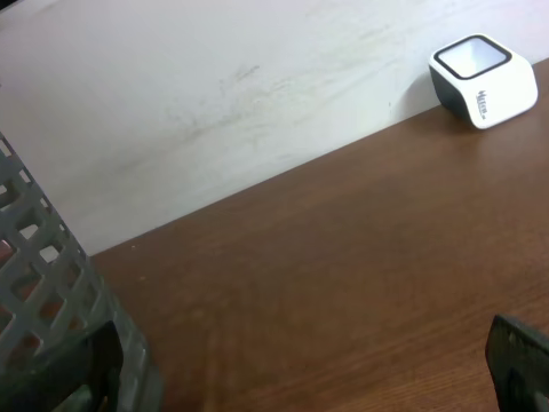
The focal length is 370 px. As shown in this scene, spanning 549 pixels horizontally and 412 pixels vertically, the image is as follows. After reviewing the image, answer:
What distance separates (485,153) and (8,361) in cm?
46.4

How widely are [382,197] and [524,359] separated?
377mm

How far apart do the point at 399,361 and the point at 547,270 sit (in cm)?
13.1

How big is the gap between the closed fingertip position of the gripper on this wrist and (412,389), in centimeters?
19.0

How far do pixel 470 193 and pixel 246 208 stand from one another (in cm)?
33.1

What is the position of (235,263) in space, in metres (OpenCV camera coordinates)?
(-0.048, 0.073, 0.474)

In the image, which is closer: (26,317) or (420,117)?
(26,317)

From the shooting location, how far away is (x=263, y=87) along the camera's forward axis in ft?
1.907

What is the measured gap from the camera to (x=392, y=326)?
0.287 m

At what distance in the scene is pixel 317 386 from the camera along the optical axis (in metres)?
0.277

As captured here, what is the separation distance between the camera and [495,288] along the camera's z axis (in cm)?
26.9

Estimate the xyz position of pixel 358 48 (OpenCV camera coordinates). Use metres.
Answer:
(0.126, -0.236, 0.546)

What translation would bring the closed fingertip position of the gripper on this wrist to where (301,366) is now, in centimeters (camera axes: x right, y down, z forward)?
(1.5, 9.6, 20.4)

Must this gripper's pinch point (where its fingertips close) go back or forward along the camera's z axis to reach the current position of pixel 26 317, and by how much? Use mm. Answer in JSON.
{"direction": "forward", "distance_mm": 138}

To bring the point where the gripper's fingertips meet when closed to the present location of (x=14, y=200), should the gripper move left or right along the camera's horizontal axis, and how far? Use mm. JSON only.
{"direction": "left", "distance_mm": 181}

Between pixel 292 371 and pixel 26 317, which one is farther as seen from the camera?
pixel 292 371

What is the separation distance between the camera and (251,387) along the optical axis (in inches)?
12.04

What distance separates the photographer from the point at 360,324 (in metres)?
0.304

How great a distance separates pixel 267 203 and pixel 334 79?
21.8cm

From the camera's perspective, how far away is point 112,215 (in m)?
0.705

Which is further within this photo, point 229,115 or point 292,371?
point 229,115

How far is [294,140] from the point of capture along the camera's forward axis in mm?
620

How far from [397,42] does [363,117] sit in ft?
0.396

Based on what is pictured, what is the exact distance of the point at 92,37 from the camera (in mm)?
561

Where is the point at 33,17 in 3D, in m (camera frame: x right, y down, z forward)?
(-0.341, -0.268, 0.556)

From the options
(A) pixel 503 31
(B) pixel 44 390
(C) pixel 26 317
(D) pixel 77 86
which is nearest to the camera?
(B) pixel 44 390

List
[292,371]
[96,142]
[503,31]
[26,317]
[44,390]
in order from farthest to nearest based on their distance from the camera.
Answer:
[96,142] → [503,31] → [292,371] → [26,317] → [44,390]
